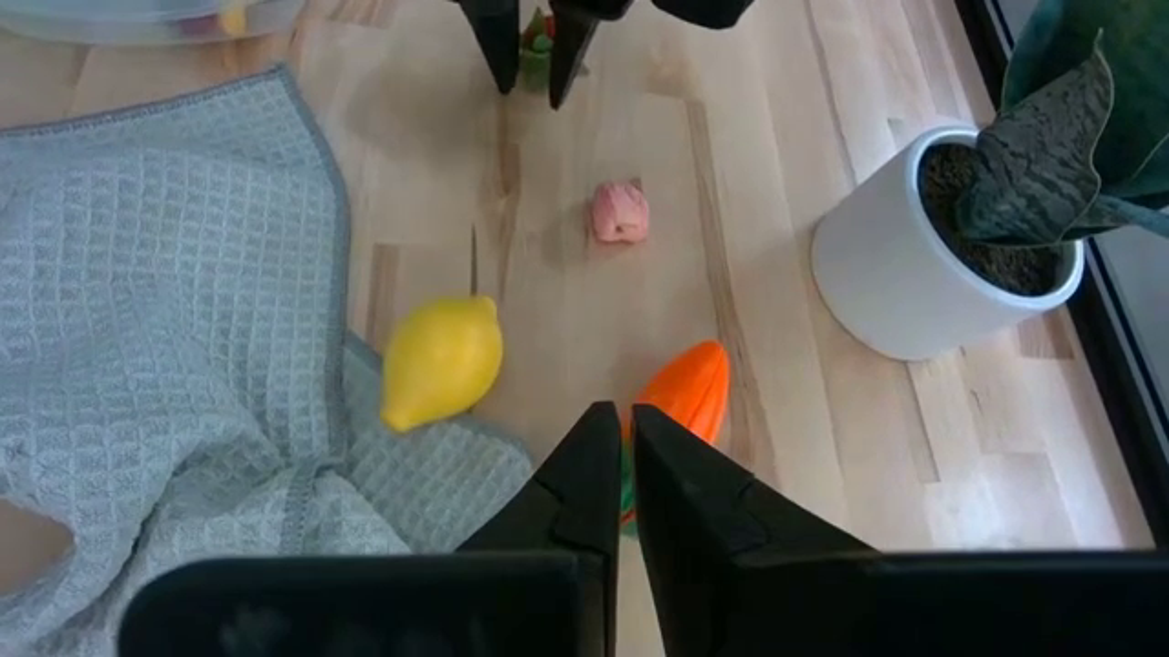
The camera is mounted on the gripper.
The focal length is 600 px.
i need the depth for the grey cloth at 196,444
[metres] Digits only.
0.17
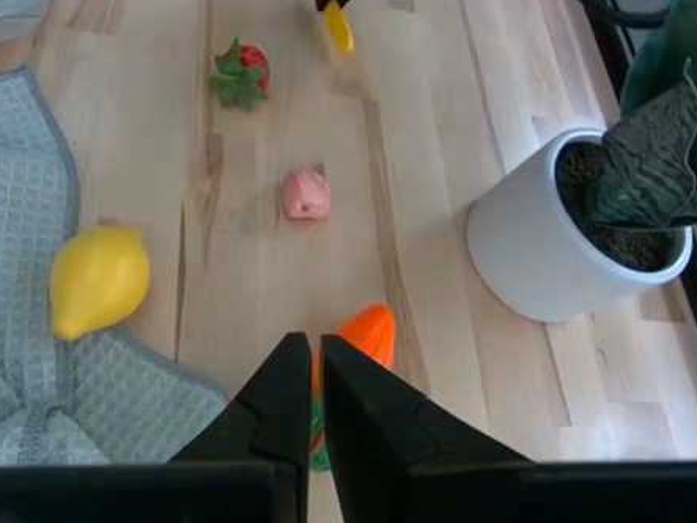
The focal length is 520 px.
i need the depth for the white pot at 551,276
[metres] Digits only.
0.28
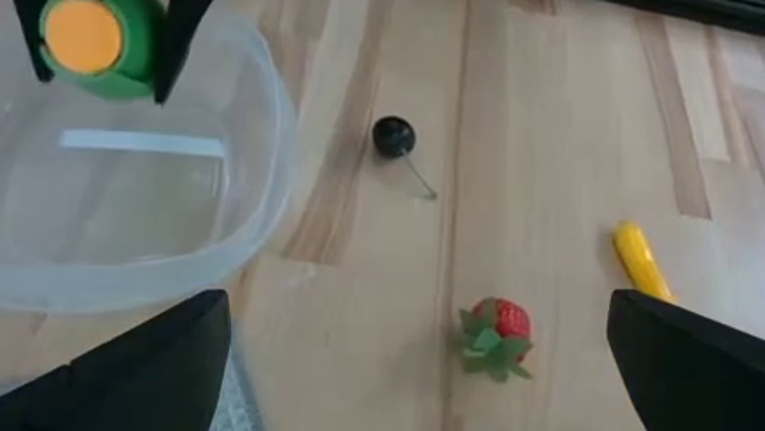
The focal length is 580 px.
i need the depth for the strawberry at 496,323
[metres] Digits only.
0.26
